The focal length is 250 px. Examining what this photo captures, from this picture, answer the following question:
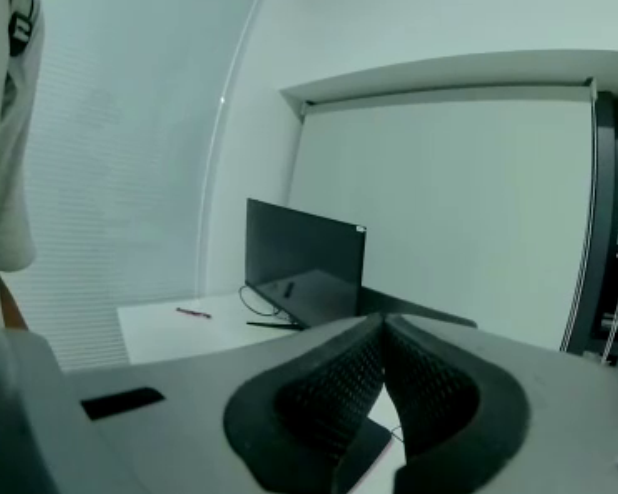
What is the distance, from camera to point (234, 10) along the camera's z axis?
36.78 inches

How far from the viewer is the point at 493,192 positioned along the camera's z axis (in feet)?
2.123

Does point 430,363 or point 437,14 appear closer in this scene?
point 430,363

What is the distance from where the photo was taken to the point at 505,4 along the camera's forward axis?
1.287ft

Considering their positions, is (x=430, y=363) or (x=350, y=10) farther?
(x=350, y=10)

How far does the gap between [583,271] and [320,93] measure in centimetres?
133.8

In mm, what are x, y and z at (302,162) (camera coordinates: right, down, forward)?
(-48, -452, 1320)

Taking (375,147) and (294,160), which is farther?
(294,160)

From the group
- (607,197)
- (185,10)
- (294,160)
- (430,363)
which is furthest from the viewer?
(294,160)

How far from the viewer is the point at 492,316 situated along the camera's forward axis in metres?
0.694

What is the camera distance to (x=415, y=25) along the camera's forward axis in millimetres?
638

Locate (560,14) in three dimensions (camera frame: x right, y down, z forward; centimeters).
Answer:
(70.8, -66.7, 27.9)

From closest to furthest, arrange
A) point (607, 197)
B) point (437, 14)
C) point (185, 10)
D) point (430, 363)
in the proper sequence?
point (430, 363) < point (607, 197) < point (437, 14) < point (185, 10)

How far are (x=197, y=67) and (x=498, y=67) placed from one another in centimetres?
124.9

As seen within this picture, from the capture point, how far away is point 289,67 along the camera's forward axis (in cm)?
118.4

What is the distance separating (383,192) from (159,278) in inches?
41.56

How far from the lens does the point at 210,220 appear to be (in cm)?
122.0

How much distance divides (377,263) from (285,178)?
73.0 centimetres

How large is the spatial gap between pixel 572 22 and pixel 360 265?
0.967 m

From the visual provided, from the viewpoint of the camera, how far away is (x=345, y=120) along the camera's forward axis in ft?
3.541

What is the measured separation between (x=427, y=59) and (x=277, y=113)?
86.4cm

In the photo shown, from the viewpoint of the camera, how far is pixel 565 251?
508 mm

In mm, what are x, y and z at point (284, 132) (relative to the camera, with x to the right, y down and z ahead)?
(-161, -623, 1317)
